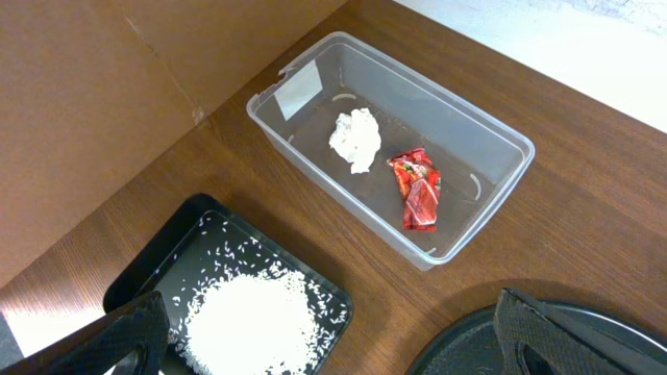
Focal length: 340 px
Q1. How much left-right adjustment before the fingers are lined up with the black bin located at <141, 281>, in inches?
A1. Looks like 9.9 in to the left.

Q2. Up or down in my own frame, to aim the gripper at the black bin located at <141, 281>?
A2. For pointing at the black bin located at <141, 281>, the required vertical shift in the end effector's frame is down.

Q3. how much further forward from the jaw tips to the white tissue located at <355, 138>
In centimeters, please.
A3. Approximately 39.5 cm.

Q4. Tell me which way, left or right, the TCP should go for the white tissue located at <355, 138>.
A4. Going by the photo, right.

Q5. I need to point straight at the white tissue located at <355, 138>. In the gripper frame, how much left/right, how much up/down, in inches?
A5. Move the gripper 1.1 in to the right and 3.0 in down.

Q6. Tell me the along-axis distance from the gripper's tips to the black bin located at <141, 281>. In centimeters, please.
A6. 26.7 cm from the fingertips.

